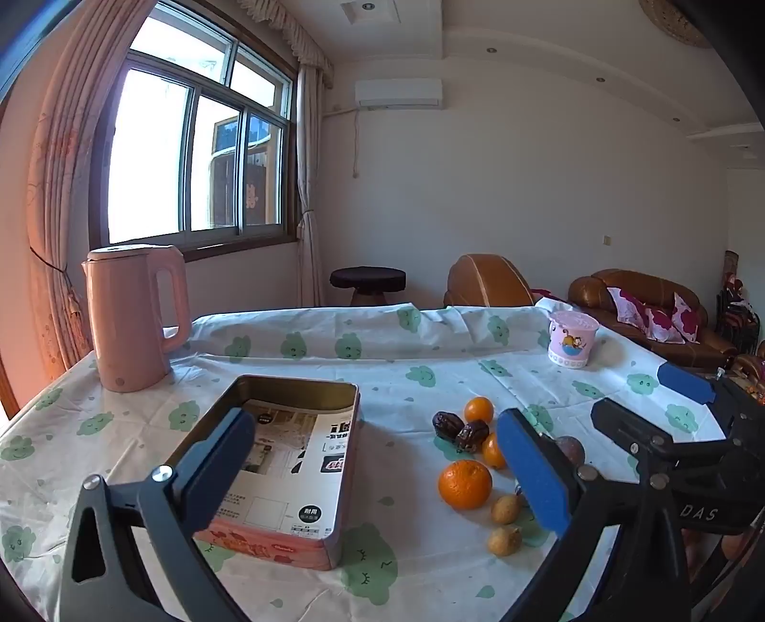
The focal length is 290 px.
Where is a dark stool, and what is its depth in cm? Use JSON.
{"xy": [368, 280], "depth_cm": 214.1}
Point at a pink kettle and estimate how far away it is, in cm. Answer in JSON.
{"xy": [136, 316], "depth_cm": 33.2}
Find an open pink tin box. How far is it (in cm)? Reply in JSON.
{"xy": [287, 460], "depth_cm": 26.2}
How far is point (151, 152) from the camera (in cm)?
90.0
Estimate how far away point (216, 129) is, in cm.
131.3
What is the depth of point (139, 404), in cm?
30.6
